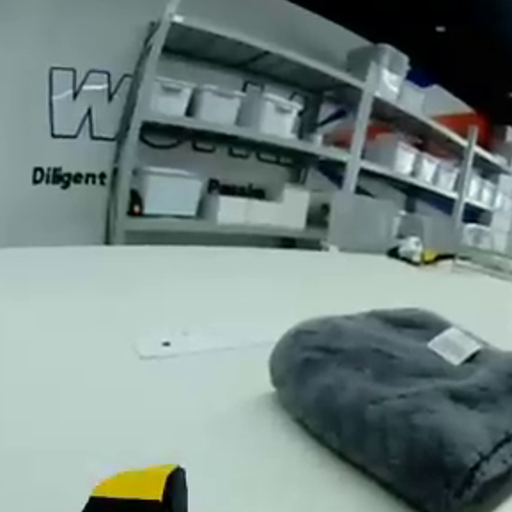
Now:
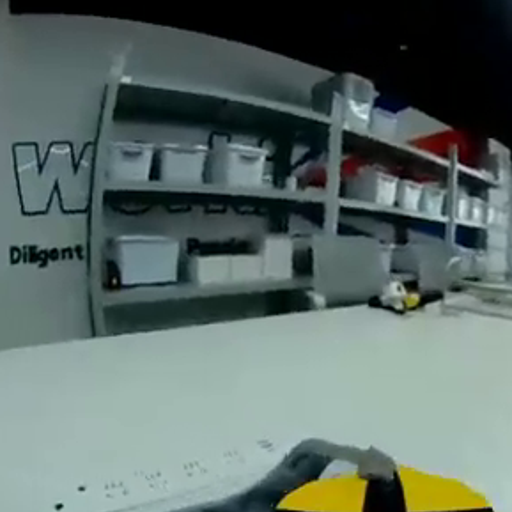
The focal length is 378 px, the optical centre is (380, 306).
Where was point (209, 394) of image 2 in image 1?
[272, 289]
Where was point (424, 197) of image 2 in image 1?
[439, 172]
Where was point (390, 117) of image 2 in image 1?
[419, 92]
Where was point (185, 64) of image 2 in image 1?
[229, 13]
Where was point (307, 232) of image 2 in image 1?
[325, 188]
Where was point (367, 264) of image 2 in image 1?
[380, 224]
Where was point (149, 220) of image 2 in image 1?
[175, 156]
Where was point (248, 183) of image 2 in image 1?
[278, 132]
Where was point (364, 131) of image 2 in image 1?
[393, 101]
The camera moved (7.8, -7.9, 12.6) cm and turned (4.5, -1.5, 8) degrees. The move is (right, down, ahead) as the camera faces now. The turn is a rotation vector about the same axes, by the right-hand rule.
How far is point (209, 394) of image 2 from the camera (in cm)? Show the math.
Match in image 1: (272, 289)
Lens distortion: too large to triangulate
Depth ≈ 47.7 cm
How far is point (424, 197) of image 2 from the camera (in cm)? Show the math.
Match in image 1: (439, 172)
Lens distortion: too large to triangulate
Depth ≈ 332.2 cm
